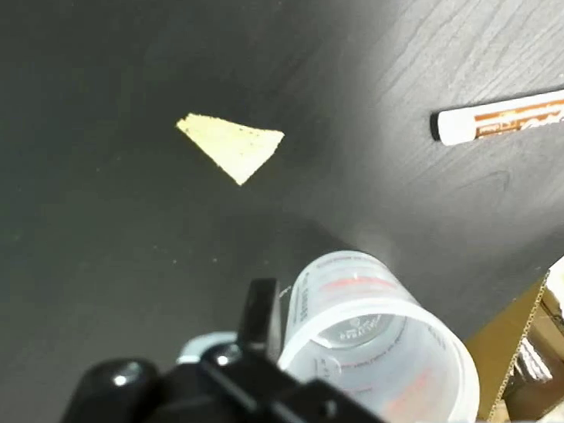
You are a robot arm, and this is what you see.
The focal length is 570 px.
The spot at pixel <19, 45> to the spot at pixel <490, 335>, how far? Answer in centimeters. 55.8 centimetres
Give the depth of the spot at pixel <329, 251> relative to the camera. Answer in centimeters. 34.5 centimetres
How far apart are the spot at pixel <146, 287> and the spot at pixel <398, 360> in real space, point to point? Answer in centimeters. 15.8 centimetres
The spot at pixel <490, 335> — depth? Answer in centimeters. 64.6 centimetres
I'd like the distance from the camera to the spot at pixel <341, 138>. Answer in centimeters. 32.7 centimetres
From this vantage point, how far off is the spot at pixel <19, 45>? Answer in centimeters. 31.2 centimetres
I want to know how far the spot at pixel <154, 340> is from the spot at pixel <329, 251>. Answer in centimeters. 12.3 centimetres
